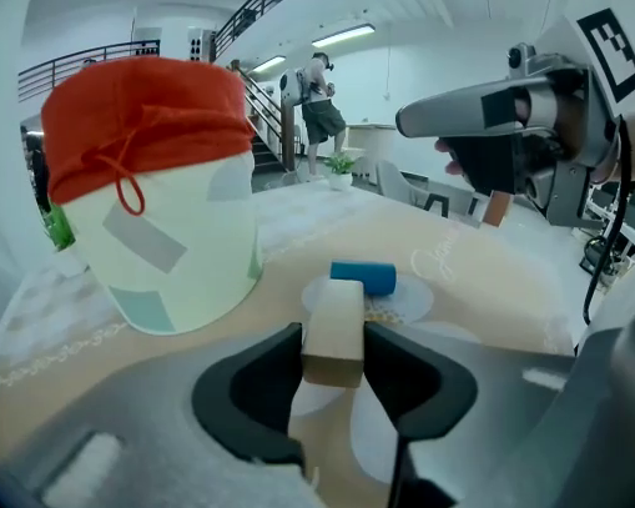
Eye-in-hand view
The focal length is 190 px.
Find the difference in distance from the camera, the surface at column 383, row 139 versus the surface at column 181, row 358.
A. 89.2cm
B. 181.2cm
B.
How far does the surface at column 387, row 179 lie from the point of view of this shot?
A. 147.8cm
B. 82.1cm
B.
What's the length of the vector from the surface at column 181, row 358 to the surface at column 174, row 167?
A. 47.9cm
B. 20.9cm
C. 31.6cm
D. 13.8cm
D.
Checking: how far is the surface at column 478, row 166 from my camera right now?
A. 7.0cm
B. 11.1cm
B.
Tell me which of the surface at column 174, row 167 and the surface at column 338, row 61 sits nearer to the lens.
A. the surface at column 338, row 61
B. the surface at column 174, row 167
B.
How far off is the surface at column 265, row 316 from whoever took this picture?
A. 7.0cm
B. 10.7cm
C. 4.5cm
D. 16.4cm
D.
